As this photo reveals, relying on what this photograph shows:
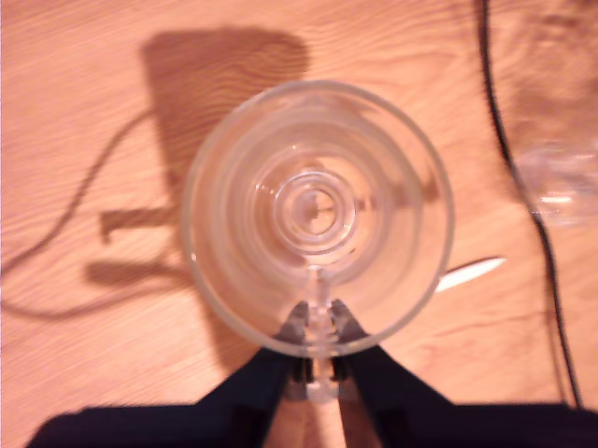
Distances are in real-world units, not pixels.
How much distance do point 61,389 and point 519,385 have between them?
286 millimetres

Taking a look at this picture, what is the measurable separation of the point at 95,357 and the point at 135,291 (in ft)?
0.15

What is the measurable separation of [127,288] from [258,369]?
0.608 ft

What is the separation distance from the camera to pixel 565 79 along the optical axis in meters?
0.28

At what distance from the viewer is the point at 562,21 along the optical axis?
0.931 feet

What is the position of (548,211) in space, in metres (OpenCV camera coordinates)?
(0.159, -0.014, 0.283)

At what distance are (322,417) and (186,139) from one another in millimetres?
192

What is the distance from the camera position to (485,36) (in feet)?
0.91

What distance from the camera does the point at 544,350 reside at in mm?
284

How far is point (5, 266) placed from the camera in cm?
24.3

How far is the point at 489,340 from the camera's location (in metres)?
0.28

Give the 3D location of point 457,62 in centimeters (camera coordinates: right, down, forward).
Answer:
(9.6, -11.1, 27.5)

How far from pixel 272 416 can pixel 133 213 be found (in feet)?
0.67

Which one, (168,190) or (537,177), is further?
(537,177)

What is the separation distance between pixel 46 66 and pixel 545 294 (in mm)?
342

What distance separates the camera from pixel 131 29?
0.25 m

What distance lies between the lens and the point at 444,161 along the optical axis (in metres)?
0.27

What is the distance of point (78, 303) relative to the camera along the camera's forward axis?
0.814 ft

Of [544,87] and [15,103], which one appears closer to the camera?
[15,103]

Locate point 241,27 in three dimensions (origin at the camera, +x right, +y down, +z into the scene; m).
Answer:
(-0.041, -0.126, 0.259)
